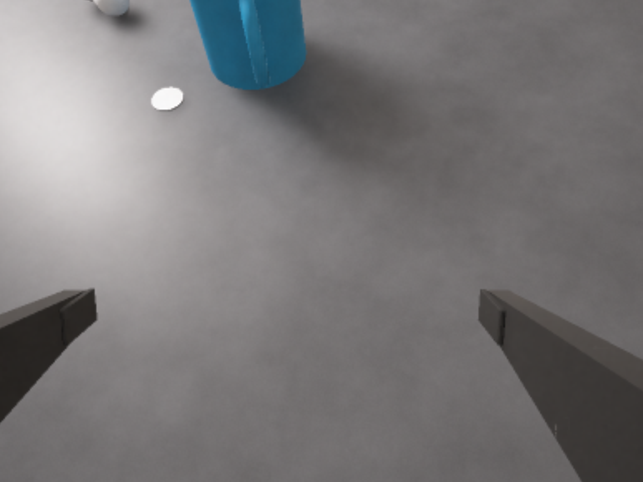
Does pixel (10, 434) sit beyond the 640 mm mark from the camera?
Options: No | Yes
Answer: No
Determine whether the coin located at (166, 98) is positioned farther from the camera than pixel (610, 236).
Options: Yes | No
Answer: Yes
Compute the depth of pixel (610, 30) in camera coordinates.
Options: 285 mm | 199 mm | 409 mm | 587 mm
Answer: 409 mm
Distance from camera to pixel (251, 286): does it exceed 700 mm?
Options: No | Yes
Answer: No
